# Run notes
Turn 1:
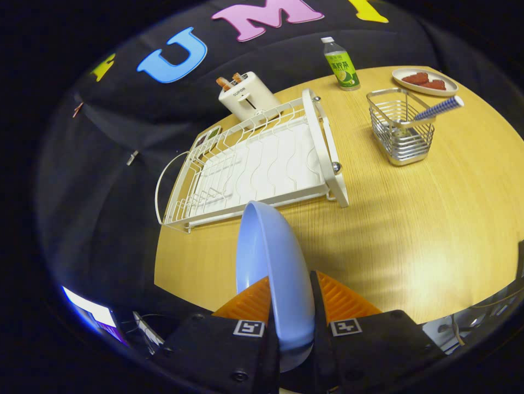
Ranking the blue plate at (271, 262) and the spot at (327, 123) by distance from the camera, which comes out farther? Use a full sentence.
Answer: Of the pair the blue plate at (271, 262) and the spot at (327, 123), the one farther out is the spot at (327, 123).
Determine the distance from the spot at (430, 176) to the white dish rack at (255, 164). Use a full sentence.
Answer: distance from the spot at (430, 176) to the white dish rack at (255, 164) is roughly 33.6 centimetres
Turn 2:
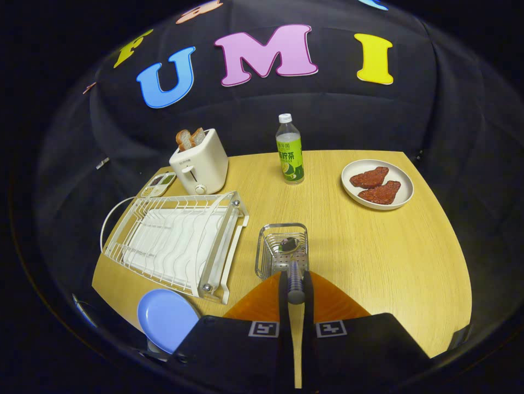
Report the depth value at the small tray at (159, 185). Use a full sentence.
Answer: Seen from the camera, the small tray at (159, 185) lies at a depth of 65.9 centimetres.
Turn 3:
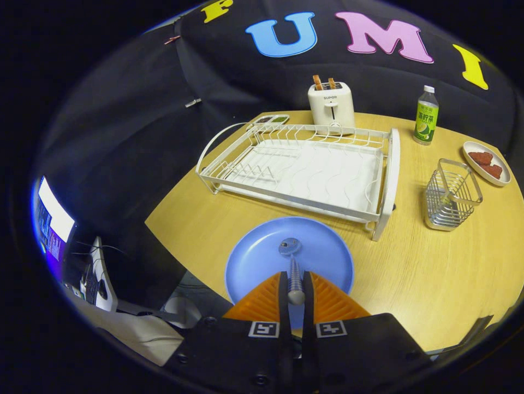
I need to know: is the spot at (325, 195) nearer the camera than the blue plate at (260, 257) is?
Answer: no
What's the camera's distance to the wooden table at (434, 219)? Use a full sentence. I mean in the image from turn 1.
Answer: The distance between the camera and the wooden table at (434, 219) comes out to 14.2 centimetres.
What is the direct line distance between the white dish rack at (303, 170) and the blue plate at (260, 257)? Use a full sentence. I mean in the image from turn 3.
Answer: The white dish rack at (303, 170) and the blue plate at (260, 257) sit about 23.8 centimetres from each other.
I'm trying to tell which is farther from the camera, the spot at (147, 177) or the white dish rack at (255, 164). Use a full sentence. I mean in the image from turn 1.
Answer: Seen from the camera, of the spot at (147, 177) and the white dish rack at (255, 164) the further one is the spot at (147, 177).
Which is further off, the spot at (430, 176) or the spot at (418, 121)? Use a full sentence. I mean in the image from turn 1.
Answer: Depth comparison of the spot at (430, 176) and the spot at (418, 121): the farther is the spot at (430, 176).
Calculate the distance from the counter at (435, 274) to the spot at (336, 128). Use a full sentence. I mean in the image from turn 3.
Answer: The counter at (435, 274) and the spot at (336, 128) are 39.6 centimetres apart.
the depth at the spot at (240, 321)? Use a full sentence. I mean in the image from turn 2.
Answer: Along the camera's viewing axis, the spot at (240, 321) is 6.5 centimetres out.
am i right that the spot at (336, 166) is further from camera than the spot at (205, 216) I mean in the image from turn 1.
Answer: no
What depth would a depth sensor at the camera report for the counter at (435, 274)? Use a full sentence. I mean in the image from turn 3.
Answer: The photo places the counter at (435, 274) at a depth of 13.9 centimetres.
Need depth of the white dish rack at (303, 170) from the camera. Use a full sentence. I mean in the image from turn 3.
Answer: The estimated depth of the white dish rack at (303, 170) from the camera is 39.1 centimetres.
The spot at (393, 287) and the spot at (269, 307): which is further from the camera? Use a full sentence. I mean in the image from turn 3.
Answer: As for the spot at (393, 287) and the spot at (269, 307), the farther away is the spot at (393, 287).
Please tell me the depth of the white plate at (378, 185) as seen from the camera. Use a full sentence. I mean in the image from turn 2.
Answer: The white plate at (378, 185) sits 39.3 centimetres from the camera.
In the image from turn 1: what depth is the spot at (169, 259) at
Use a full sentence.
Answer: The distance between the lens and the spot at (169, 259) is 45.3 centimetres.
